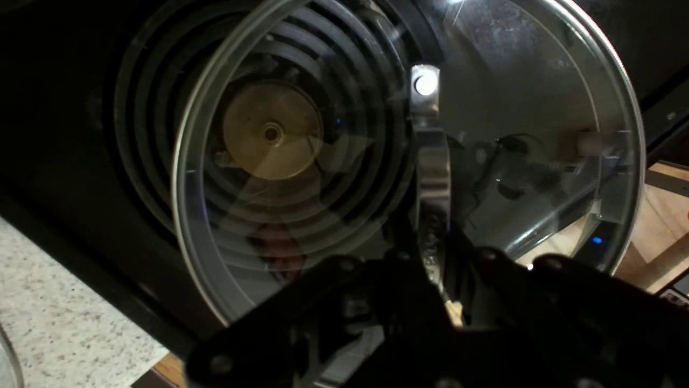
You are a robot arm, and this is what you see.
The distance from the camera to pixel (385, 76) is 24.2 centimeters.
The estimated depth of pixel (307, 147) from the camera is 25.3 centimeters.
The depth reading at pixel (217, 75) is 19.2 centimeters.
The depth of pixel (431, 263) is 15.7 centimeters.
